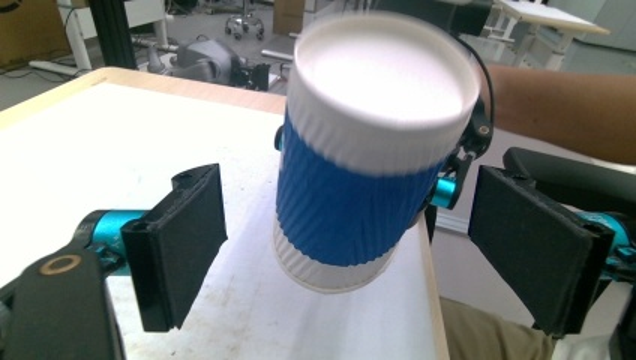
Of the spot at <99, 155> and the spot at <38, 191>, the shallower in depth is the spot at <38, 191>.
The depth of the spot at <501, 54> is 3551 millimeters.
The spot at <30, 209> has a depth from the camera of 299 millimeters.
